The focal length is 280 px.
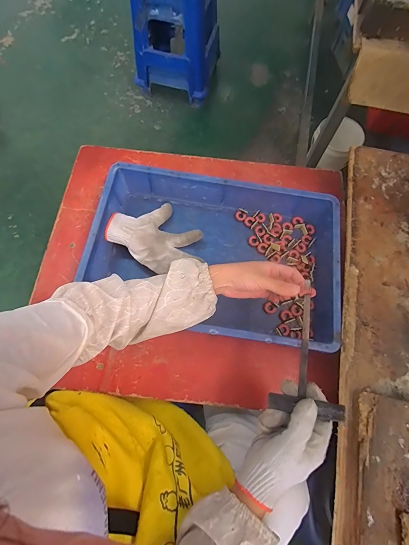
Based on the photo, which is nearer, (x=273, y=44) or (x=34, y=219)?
(x=34, y=219)

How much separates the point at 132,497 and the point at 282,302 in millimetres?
375

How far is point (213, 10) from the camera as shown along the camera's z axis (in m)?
1.335

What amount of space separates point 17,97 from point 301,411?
2.043 meters

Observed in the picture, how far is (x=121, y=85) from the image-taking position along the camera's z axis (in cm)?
161.4

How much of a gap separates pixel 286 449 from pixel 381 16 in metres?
0.904

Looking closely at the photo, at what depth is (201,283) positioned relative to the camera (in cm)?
41.3

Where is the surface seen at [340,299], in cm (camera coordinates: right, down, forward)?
(22.6, 4.4, 46.4)

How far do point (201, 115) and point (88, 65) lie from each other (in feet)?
2.550

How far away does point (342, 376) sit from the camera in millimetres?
421

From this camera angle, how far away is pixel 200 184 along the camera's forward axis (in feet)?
1.769

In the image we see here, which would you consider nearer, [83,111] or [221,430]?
[221,430]

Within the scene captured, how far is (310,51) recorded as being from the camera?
5.210 feet

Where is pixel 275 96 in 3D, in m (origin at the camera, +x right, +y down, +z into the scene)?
(0.401, -0.998, 1.563)

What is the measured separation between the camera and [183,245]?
21.94 inches

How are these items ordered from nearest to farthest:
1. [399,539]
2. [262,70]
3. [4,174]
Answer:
1. [399,539]
2. [4,174]
3. [262,70]

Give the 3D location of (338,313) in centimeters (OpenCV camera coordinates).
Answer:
(21.6, 6.7, 45.5)

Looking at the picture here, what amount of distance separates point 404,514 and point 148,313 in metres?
0.404

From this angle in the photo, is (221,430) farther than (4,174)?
No

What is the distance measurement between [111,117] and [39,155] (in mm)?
439

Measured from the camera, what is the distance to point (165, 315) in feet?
1.339

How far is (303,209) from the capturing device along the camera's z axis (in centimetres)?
56.3

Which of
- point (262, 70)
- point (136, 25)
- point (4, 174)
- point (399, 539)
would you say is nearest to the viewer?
point (399, 539)
